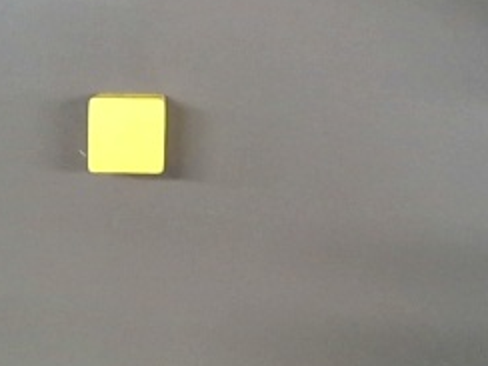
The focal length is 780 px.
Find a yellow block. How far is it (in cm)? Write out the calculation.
Location: (127, 123)
Edges: (127, 95), (127, 173)
Apparent size = 173 - 95 = 78 px
Real size ~ 5.0 cm
Depth = focal length * real size / apparent size = 780 * 5.0 / 78 = 50.0 cm
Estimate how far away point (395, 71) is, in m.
0.547
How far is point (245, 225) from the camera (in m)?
0.559
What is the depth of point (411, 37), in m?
0.544
